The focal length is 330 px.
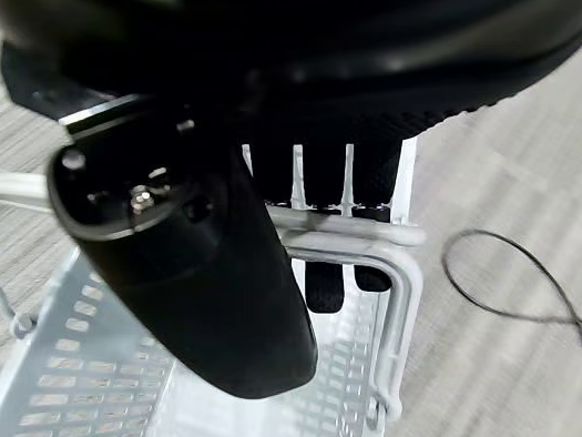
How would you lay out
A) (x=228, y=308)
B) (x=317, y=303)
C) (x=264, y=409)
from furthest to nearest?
(x=264, y=409)
(x=317, y=303)
(x=228, y=308)

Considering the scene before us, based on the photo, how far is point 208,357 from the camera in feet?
0.260

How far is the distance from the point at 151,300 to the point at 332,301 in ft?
0.270

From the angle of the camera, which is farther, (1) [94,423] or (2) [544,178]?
(2) [544,178]

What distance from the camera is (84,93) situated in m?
0.057

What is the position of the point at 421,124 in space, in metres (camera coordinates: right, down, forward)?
(0.027, -0.019, 0.070)

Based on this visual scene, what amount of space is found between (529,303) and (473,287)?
0.102m

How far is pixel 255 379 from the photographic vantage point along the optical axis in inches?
3.61

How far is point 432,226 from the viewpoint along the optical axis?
703 millimetres

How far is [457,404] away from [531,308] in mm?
235

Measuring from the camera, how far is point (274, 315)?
0.270 feet

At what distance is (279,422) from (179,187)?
43.6 cm

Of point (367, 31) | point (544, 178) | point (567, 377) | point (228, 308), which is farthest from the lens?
point (544, 178)

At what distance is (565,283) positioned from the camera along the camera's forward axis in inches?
24.69

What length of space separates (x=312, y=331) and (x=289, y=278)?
1.28 inches

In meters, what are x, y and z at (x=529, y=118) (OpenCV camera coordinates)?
(0.588, -0.246, 0.833)

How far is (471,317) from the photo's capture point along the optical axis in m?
0.604

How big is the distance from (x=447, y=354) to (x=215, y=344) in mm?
620

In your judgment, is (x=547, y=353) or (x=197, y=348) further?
(x=547, y=353)

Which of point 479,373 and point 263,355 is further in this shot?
point 479,373

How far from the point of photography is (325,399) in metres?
0.428

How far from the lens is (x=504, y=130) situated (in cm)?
81.9

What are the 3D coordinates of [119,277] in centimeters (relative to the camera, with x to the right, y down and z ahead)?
(-3.1, 1.1, 6.1)
